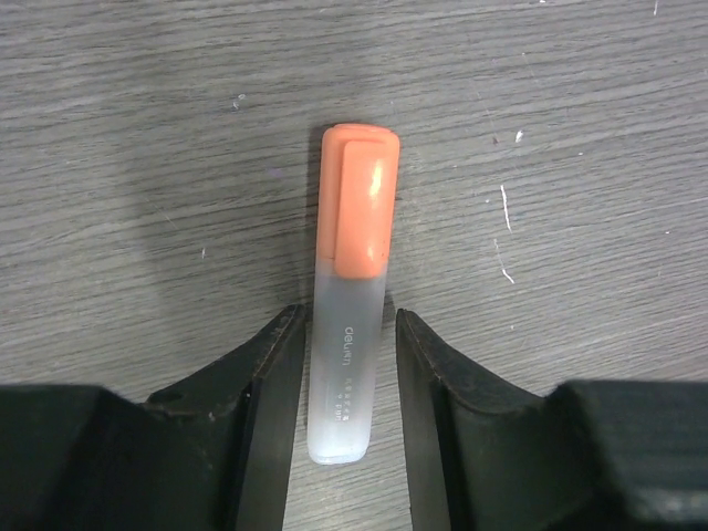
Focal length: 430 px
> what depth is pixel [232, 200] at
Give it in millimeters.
It's roughly 136 millimeters from the lens.
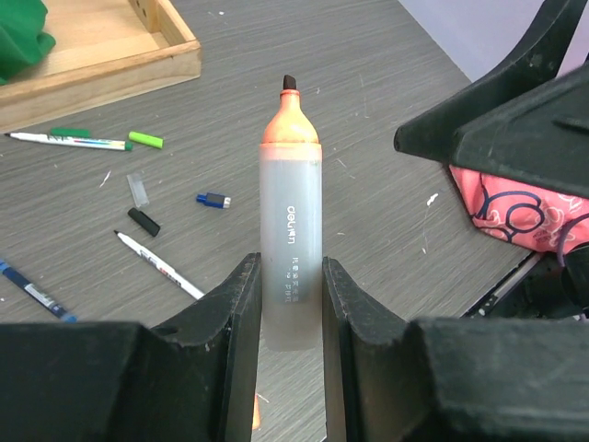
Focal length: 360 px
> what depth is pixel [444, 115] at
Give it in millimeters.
It's roughly 188 millimeters from the lens.
